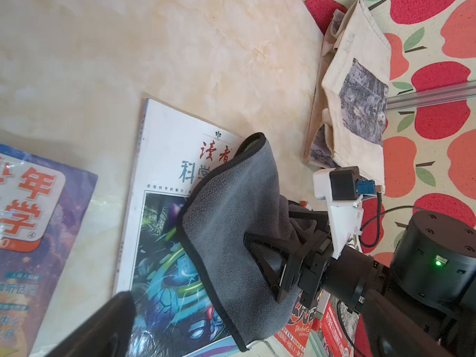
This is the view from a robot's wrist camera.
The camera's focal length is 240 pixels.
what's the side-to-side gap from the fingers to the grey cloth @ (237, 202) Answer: left: 13 millimetres
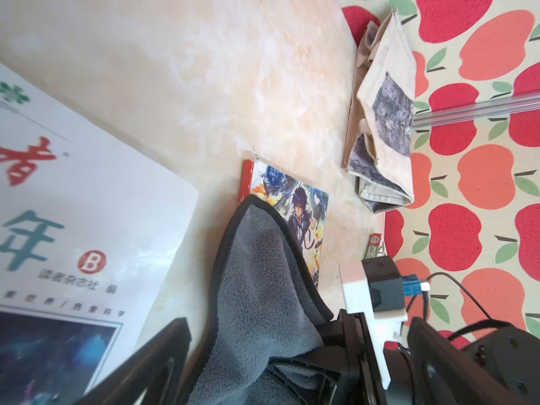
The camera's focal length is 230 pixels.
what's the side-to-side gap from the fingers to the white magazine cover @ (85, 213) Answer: left: 106 millimetres
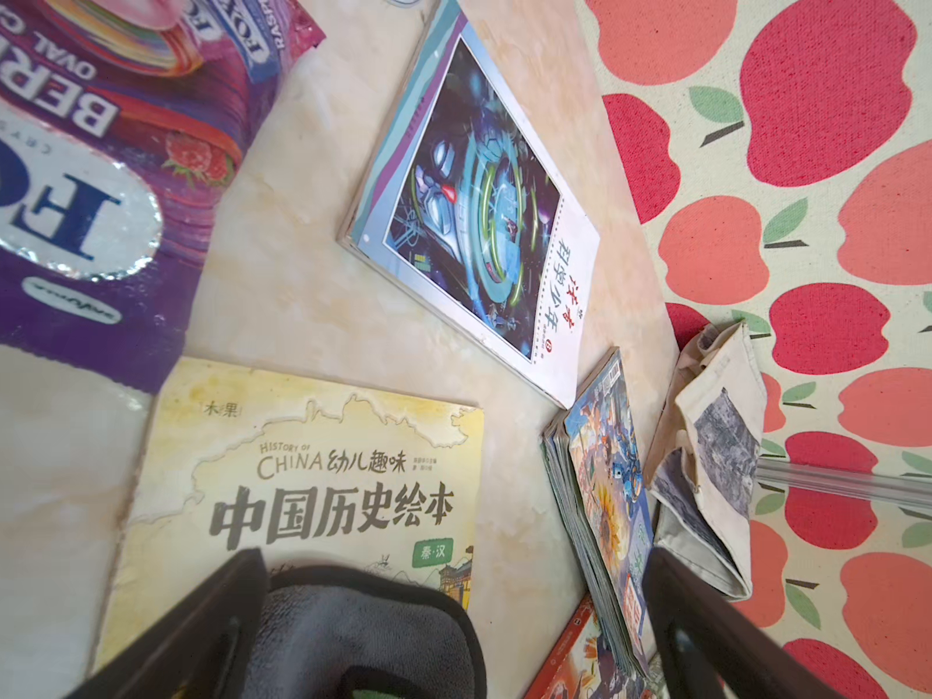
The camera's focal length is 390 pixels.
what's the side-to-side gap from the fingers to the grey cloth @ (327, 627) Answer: left: 60 millimetres
